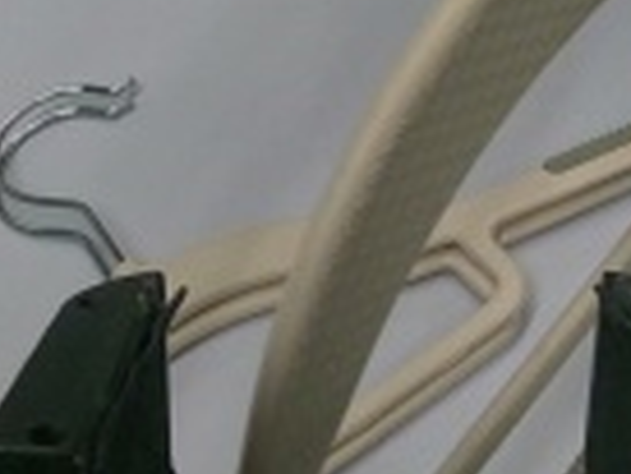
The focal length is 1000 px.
> what is distance of the spot at column 536, row 126 to the camera
The camera is 0.278 metres from the spot at column 536, row 126.
> Does the gap between the lens and the spot at column 559, row 393 exceed 0.1 metres? Return a boolean.
true
> Depth of the spot at column 619, row 411 from the viewer?
0.098 metres or so.
